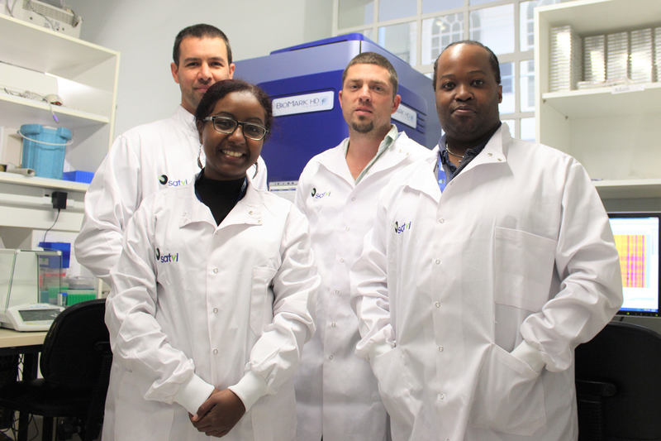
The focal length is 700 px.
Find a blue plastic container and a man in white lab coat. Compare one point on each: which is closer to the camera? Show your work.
Blue plastic container: pixel (45, 149), depth ≈ 294.3 cm
Man in white lab coat: pixel (154, 150), depth ≈ 190.2 cm
Comparison: 190.2 < 294.3
Closer to the camera: man in white lab coat
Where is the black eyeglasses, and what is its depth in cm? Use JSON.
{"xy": [234, 124], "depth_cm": 158.8}
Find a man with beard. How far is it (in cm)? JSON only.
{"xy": [483, 275], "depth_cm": 147.7}
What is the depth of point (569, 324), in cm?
139.5
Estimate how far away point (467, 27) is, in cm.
320.7
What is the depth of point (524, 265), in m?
1.462
